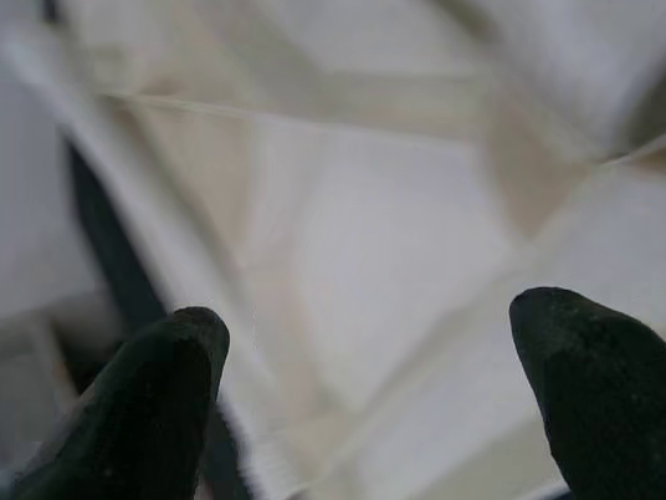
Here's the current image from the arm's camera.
what is distance between point [343, 384] and point [3, 392]
Answer in m. Roughly is fine.
0.86m
Does point [343, 384] fall at a range of less than 0.6m from the camera?
yes
how about point [150, 423], is it farther than 0.1m from the camera
no
What's the spatial distance between point [150, 423] and point [546, 408], in m? Roughly is fine.
0.06m
